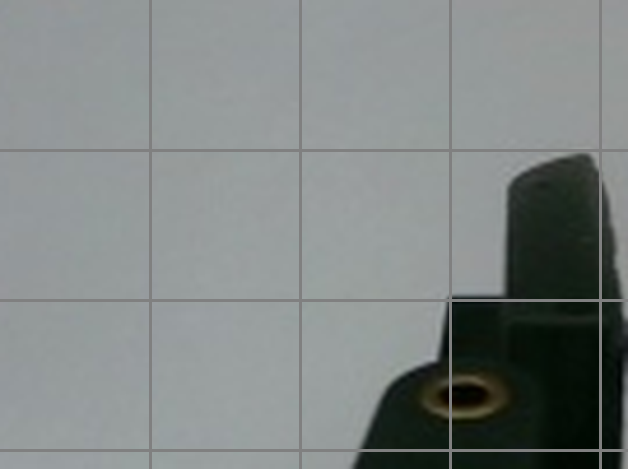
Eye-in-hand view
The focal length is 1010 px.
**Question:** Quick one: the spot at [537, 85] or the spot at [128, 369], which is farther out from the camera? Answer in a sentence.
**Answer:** Of the spot at [128, 369] and the spot at [537, 85], the one with the larger depth is the spot at [537, 85].

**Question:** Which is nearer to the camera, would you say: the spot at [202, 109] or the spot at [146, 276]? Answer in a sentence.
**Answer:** The nearer to the camera, of the spot at [202, 109] and the spot at [146, 276], is the spot at [146, 276].

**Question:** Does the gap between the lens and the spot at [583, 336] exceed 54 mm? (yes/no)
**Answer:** yes

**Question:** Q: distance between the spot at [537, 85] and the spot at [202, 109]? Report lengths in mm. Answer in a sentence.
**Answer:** The real-world distance between the spot at [537, 85] and the spot at [202, 109] is approximately 118 mm.

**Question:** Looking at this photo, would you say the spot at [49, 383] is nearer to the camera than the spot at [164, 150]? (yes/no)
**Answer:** yes

